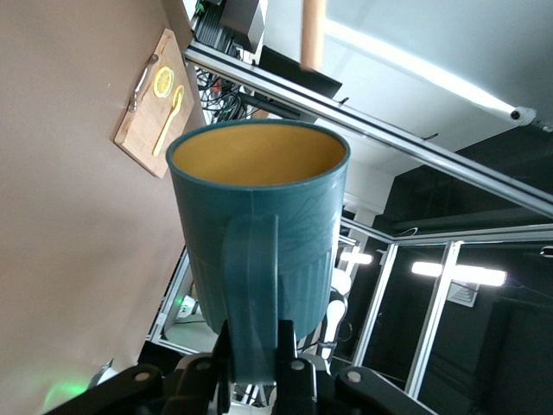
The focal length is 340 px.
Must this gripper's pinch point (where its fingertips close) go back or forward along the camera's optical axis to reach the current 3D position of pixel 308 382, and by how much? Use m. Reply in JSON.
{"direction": "back", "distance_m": 0.059}

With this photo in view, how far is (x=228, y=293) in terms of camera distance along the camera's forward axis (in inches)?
4.11

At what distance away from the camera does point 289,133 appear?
17.2cm

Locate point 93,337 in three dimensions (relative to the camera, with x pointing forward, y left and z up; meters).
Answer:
(0.897, 0.501, -0.341)

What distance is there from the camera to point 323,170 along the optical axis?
166 millimetres

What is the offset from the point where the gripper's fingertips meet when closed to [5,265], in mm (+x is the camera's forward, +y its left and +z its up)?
(264, 343, -8)

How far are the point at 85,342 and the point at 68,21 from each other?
2.540ft

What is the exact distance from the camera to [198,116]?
1083mm

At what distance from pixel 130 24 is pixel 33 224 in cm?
32.2

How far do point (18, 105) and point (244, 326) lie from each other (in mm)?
386

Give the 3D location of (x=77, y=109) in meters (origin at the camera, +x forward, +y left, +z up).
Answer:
(0.450, 0.273, 0.138)

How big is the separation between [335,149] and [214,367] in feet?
0.343

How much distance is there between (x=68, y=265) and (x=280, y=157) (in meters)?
0.581

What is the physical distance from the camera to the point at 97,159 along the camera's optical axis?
0.554 meters

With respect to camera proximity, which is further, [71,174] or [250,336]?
[71,174]

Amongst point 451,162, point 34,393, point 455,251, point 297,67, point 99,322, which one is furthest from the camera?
point 455,251

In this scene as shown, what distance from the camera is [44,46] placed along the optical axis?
35.4 centimetres

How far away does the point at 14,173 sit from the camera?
380mm

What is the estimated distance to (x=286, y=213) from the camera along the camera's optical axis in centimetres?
11.3

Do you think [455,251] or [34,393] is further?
[455,251]

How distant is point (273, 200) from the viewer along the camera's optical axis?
0.109m

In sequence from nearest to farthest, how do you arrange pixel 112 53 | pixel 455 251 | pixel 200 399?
pixel 200 399
pixel 112 53
pixel 455 251

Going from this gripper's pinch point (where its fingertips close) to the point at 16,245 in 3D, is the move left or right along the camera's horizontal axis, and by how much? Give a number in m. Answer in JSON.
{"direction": "left", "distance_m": 0.333}

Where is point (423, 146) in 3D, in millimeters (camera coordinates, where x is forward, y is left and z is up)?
(798, -346, 155)

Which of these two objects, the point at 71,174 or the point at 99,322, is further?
the point at 99,322

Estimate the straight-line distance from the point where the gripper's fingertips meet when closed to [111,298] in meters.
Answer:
0.902

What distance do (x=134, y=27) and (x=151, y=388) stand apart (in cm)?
55.8
